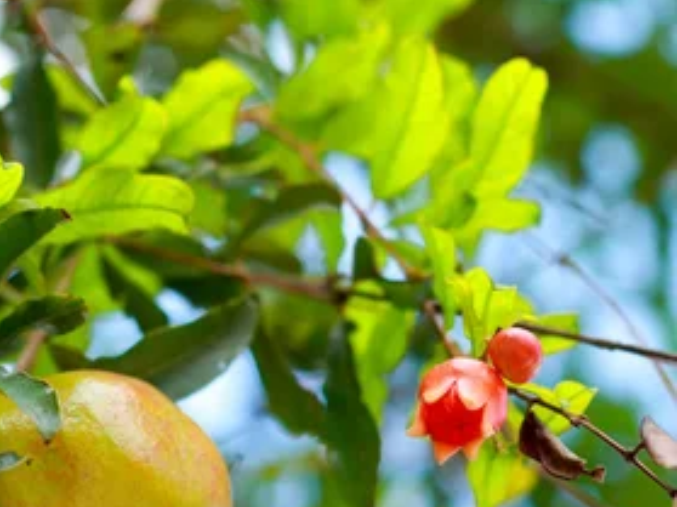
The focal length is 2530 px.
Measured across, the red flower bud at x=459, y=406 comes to 2.3 cm.
